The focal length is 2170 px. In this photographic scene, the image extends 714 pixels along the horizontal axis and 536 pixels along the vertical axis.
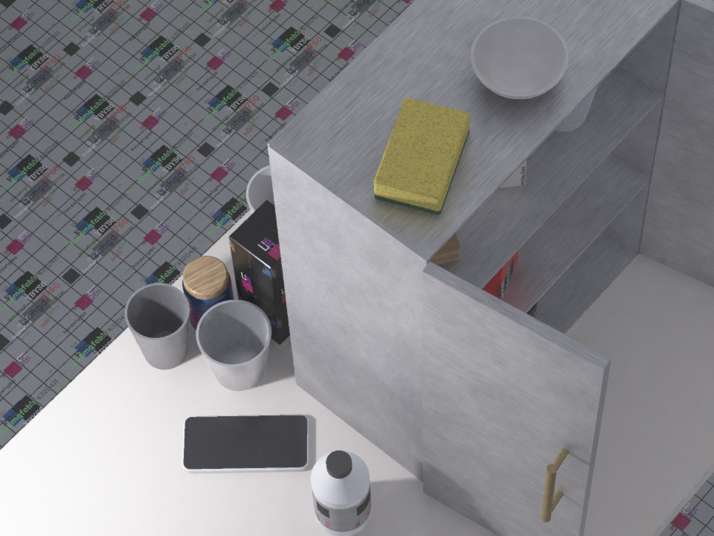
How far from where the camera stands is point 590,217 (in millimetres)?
2594

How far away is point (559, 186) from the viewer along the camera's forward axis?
2406 millimetres

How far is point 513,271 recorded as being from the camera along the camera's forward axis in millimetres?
2558

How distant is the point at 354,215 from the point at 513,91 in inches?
8.49

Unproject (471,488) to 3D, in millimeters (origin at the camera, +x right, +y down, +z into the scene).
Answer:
(133, 256, 2522)

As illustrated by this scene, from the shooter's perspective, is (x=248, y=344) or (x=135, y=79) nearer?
(x=248, y=344)

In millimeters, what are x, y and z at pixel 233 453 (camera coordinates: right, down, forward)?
(-150, 226, 2647)

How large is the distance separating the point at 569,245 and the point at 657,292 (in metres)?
0.225

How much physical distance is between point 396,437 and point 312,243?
1.150ft

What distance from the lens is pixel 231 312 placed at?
2670 millimetres

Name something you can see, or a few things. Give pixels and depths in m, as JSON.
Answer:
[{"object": "cup", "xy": [235, 342], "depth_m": 2.719}, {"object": "bottle", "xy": [341, 493], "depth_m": 2.508}]

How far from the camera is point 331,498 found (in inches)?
98.92

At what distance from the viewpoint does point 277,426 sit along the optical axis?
8.738 feet

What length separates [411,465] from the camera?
2.616 metres

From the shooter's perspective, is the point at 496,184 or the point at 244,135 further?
the point at 244,135

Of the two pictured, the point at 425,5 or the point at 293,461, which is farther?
the point at 293,461

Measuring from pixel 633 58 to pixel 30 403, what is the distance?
5.253 ft

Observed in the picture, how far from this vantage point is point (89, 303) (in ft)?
12.489
